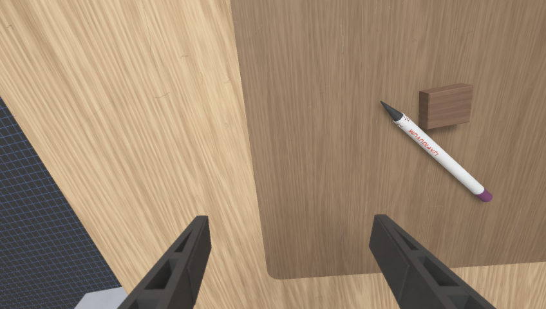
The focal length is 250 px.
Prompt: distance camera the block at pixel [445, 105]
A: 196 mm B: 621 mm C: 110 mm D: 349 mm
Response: A

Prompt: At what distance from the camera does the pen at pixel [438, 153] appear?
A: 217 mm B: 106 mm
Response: A

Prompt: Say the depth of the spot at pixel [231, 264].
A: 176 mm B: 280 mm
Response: B

